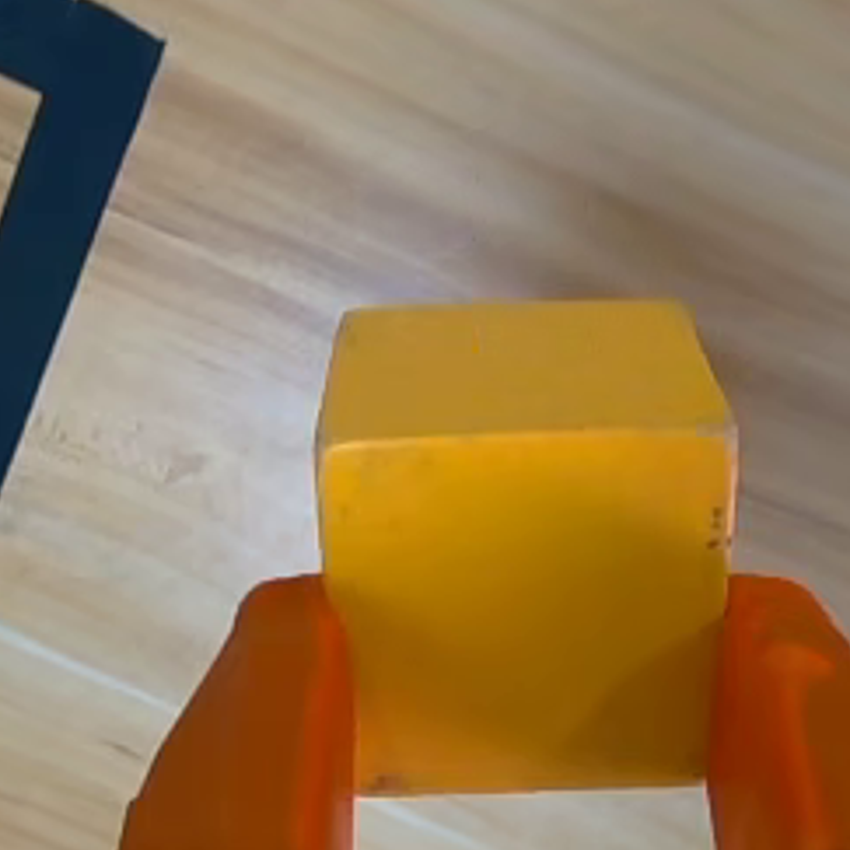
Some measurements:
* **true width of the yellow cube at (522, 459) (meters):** 0.039
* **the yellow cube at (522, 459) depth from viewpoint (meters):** 0.129
